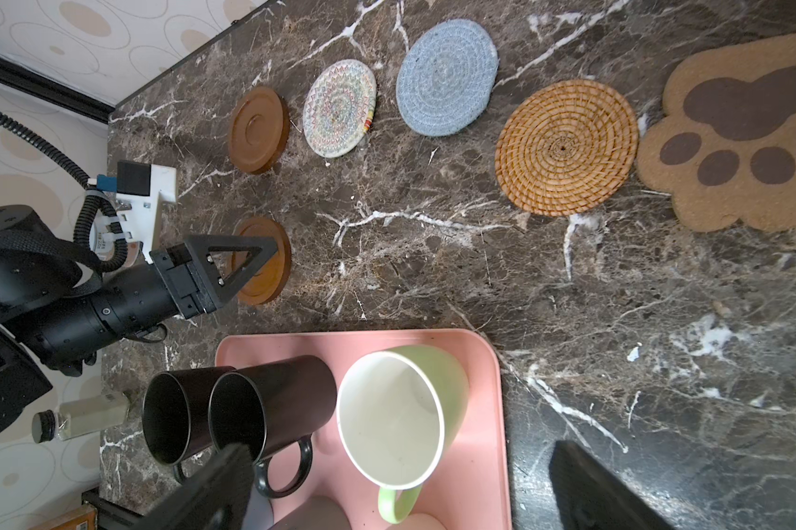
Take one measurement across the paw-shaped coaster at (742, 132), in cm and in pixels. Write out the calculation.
Real size ≈ 11.4 cm
Edge pixels: (745, 44), (745, 221)
Size in pixels = 221 − 44 = 177 px
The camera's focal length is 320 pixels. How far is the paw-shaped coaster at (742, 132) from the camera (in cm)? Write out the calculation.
Distance = focal length × real size / size in pixels = 320 × 11.4 / 177 = 20.6 cm
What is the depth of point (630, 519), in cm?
6.5
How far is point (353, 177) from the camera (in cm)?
36.3
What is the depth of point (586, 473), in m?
0.079
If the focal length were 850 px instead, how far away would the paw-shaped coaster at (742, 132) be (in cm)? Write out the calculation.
Distance = focal length × real size / size in pixels = 850 × 11.4 / 177 = 54.7 cm
